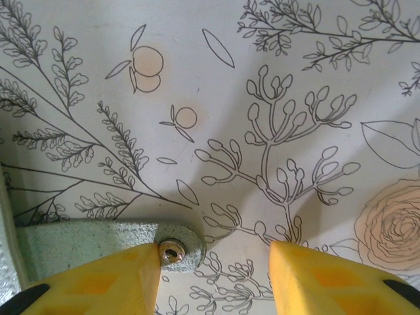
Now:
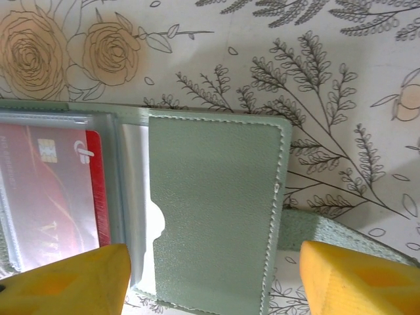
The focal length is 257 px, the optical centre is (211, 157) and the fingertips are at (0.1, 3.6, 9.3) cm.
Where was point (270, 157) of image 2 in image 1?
out of view
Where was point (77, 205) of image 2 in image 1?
out of view
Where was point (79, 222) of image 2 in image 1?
out of view
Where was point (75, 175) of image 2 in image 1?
out of view
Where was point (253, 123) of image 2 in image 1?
out of view
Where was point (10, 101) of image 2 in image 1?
out of view
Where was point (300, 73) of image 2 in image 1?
[9, 44]
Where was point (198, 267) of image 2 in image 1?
out of view
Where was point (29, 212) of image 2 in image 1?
out of view
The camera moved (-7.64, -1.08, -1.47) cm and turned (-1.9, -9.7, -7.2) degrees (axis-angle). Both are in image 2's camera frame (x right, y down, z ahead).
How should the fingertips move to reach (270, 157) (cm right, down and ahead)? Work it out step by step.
Match in image 1: out of view, so can't triangulate
Estimated depth ~ 10.0 cm
Right of the camera = (x - centre x) * depth / focal length = (270 - 211) * 10.0 / 257 = 2.3 cm
Down from the camera = (y - centre y) * depth / focal length = (157 - 157) * 10.0 / 257 = 0.0 cm
From the fingertips = (right, down, depth) - fingertips = (2.3, 0.0, 10.0) - (0.1, 3.6, 9.3) = (2.2, -3.6, 0.7) cm
Would the fingertips close on that exact spot? no
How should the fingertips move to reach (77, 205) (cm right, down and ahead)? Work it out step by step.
Match in image 1: out of view, so can't triangulate
Estimated depth ~ 12.4 cm
Right of the camera = (x - centre x) * depth / focal length = (77 - 211) * 12.4 / 257 = -6.5 cm
Down from the camera = (y - centre y) * depth / focal length = (205 - 157) * 12.4 / 257 = 2.3 cm
From the fingertips = (right, down, depth) - fingertips = (-6.5, 2.3, 12.4) - (0.1, 3.6, 9.3) = (-6.6, -1.3, 3.1) cm
Would the fingertips close on that exact spot? no
